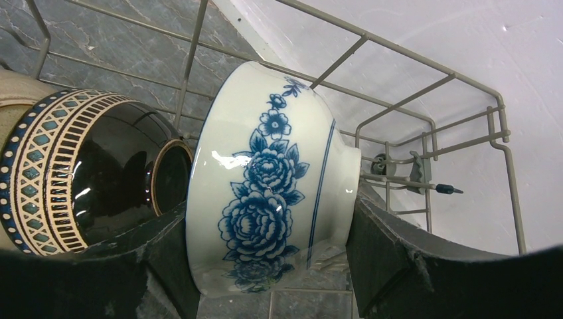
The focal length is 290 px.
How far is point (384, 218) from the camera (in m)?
0.10
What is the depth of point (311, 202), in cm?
10.5
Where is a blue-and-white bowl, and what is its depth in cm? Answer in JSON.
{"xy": [274, 177], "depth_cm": 10.0}
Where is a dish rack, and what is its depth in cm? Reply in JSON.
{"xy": [380, 177], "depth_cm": 34.7}
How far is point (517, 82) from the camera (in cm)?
23.9
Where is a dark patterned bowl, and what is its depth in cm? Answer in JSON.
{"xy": [96, 157], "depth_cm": 14.1}
